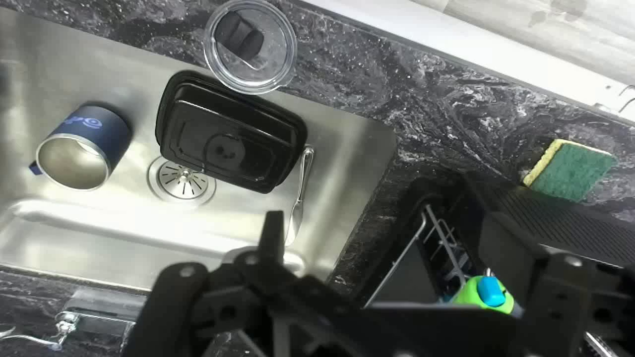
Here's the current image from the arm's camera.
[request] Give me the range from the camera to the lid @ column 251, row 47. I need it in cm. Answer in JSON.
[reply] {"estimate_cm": 36.3}
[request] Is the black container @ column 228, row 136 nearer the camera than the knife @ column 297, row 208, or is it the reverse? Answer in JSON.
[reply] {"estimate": "black container"}
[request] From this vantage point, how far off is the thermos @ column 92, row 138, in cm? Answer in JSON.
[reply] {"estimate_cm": 49.9}
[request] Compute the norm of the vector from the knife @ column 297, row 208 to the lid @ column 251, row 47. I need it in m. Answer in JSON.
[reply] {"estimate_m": 0.377}
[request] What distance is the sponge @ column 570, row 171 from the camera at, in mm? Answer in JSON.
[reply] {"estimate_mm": 480}
